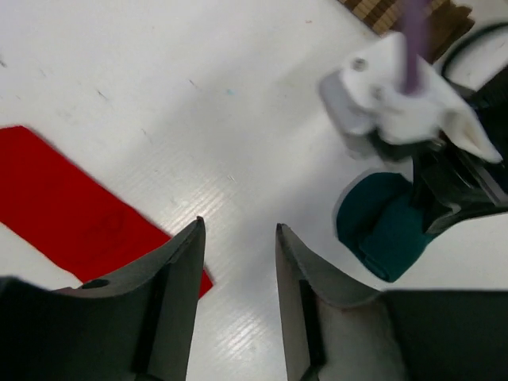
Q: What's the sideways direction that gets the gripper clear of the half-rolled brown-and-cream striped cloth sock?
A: left
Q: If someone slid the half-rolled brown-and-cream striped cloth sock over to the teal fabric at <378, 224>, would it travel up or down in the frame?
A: down
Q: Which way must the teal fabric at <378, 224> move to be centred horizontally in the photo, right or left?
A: left
